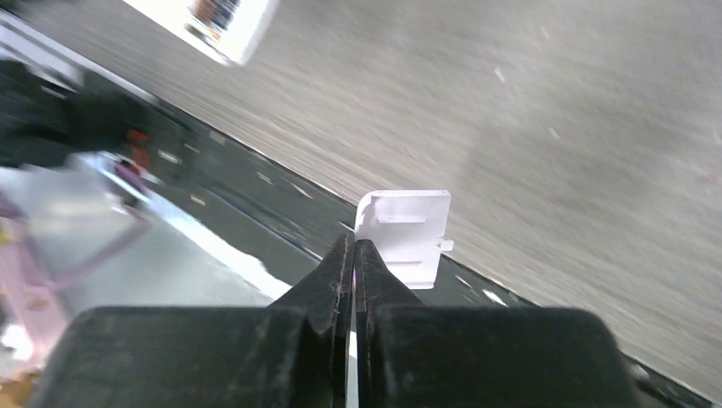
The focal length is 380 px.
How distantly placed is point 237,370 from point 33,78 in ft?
1.400

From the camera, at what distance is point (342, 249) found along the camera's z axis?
0.127 m

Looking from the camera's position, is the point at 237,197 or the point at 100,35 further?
the point at 100,35

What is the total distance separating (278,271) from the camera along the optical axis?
0.361 meters

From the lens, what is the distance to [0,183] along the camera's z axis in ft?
2.059

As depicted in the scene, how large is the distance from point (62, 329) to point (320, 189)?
54.3 centimetres

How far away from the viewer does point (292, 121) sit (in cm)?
32.4

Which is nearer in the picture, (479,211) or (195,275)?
(479,211)

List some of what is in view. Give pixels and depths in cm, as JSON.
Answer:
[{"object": "small white battery cover", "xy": [407, 233], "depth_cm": 15.0}]

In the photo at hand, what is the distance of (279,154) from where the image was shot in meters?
0.338

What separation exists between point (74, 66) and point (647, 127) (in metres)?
0.587

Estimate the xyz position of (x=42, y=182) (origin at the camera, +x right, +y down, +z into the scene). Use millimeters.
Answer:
(-473, -31, 561)

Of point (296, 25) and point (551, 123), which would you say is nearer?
point (551, 123)

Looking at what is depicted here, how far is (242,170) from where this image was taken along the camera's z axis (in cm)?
36.1

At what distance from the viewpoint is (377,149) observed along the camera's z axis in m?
0.291

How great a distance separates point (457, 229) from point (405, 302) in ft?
0.646

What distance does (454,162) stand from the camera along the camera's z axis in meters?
0.265

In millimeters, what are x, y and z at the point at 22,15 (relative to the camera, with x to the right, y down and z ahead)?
(-449, -250, 503)
